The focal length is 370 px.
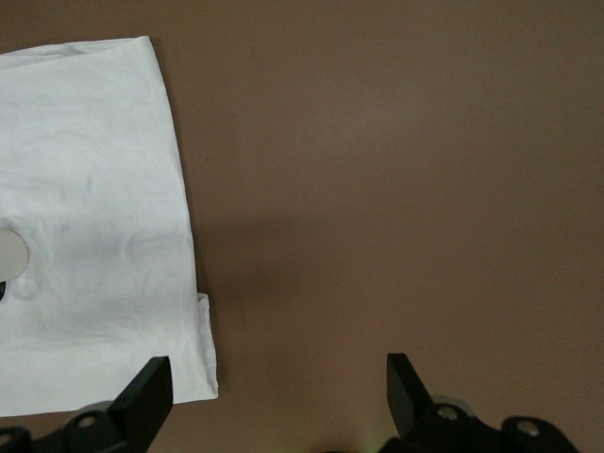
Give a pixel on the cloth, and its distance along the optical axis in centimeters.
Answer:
(94, 189), 58.6 centimeters

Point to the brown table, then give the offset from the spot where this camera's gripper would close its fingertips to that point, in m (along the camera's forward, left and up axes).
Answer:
[396, 169], offset (0.414, -0.157, 0.152)

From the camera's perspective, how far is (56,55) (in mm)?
556

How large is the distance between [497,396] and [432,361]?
0.14 m

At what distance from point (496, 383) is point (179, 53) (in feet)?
2.49

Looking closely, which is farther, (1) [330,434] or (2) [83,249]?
(1) [330,434]

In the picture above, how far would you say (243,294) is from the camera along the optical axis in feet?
2.03

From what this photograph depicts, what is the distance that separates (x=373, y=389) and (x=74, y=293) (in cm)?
53.8

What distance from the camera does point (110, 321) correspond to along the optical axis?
24.13 inches

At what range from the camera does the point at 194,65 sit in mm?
560

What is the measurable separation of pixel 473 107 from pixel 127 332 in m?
0.67

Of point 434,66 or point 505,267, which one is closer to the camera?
point 434,66

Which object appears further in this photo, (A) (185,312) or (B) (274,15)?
(A) (185,312)

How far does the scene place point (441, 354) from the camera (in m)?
0.63

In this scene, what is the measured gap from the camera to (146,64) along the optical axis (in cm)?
55.6

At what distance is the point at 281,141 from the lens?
0.57 meters

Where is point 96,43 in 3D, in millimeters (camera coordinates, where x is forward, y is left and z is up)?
(552, 317, 281)

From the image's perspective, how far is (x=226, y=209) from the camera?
596 millimetres

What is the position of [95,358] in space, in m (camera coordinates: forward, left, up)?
(0.621, 0.358, -0.223)
